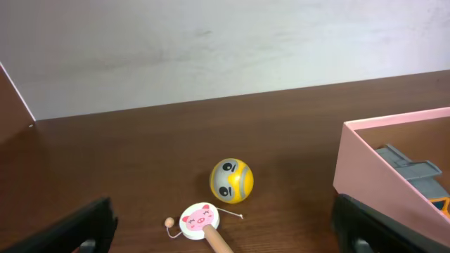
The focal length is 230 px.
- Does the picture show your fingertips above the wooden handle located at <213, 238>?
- Yes.
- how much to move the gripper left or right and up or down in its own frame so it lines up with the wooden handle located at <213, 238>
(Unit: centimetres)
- The sideways and vertical offset from the gripper's axis to the wooden handle located at <213, 238> is 1.4 centimetres left and 15.3 centimetres down.
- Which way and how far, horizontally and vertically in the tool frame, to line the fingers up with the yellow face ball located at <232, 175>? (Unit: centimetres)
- To center the yellow face ball located at <232, 175> on the tool axis, the gripper moves 0.8 centimetres right and 10.5 centimetres down.
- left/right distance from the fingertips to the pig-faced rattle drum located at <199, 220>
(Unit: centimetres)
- 3.3 centimetres left, more or less.
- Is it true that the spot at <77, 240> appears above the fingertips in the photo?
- No.
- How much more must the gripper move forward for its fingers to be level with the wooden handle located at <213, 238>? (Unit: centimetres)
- 10.4 centimetres in the pointing direction.
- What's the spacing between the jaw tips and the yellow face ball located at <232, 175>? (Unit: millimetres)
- About 188 millimetres from the yellow face ball located at <232, 175>.
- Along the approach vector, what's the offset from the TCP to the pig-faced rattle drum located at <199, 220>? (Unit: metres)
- It's 0.131 metres.
